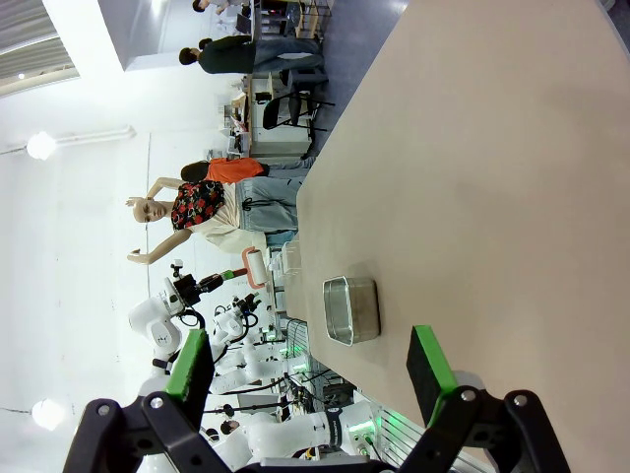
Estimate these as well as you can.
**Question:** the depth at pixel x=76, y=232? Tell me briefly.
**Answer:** Estimated at 13.8 feet.

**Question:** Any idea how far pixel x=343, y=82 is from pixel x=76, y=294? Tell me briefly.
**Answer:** Straight line: 14.1 feet.

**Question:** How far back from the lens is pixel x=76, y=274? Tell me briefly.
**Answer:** Looks like 13.6 feet.

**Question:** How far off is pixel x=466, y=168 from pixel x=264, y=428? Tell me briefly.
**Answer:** roughly 3.0 feet

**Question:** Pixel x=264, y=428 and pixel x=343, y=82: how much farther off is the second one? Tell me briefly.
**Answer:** Estimated 7.4 feet.

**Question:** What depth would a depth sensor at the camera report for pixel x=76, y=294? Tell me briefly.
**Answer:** It's 13.5 feet away.

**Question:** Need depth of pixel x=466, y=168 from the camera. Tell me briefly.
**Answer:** About 1.2 feet from the camera.

